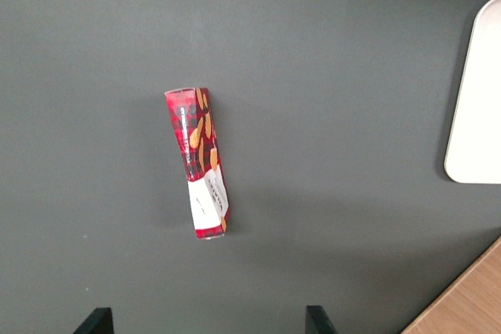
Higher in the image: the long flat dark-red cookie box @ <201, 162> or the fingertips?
The long flat dark-red cookie box @ <201, 162> is higher in the image.
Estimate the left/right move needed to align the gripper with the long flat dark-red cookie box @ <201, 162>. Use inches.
Something like 1.1in to the left.
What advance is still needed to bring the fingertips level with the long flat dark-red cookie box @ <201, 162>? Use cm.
Estimated 32.2cm.
